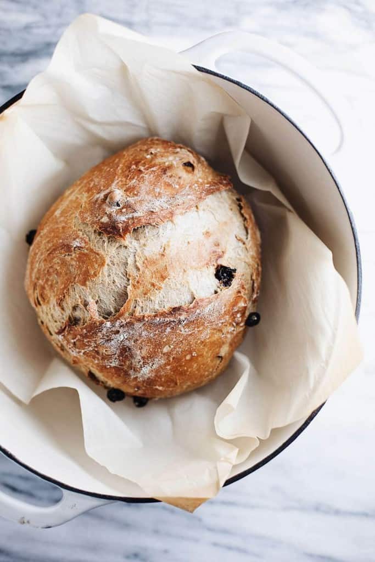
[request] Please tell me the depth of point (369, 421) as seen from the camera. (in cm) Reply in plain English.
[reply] Point (369, 421) has a depth from the camera of 68.8 cm.
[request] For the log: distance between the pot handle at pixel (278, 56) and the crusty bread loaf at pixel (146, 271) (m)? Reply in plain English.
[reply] The distance from the pot handle at pixel (278, 56) to the crusty bread loaf at pixel (146, 271) is 0.168 m.
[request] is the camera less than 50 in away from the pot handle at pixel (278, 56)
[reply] yes
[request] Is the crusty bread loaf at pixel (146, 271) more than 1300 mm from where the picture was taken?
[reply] no
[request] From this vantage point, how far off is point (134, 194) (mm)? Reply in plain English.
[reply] The camera is separated from point (134, 194) by 594 mm.
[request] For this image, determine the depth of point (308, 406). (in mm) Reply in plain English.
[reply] Along the camera's viewing axis, point (308, 406) is 566 mm out.
